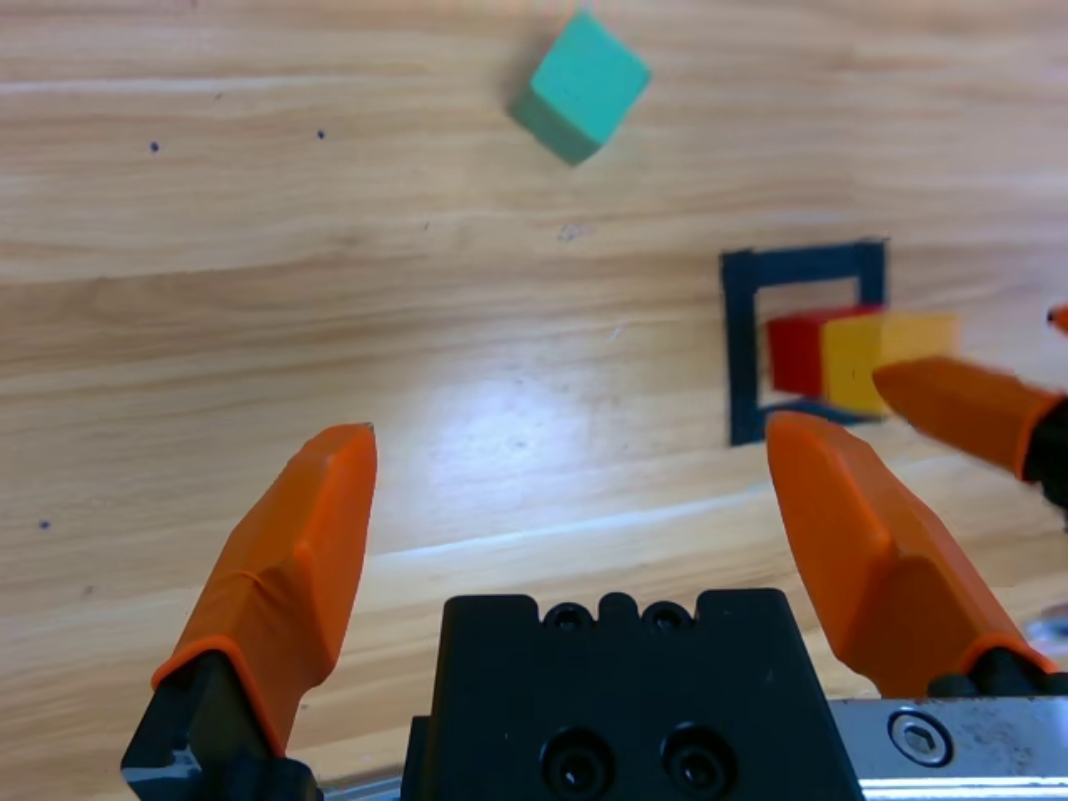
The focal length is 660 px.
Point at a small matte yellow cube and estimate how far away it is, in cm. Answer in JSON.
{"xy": [865, 342], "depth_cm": 28.2}
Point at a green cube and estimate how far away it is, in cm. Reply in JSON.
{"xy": [591, 79], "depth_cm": 26.9}
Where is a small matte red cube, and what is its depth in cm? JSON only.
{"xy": [795, 332], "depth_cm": 32.8}
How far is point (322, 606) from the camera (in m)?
0.101
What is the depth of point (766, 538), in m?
0.366
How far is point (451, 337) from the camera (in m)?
0.310
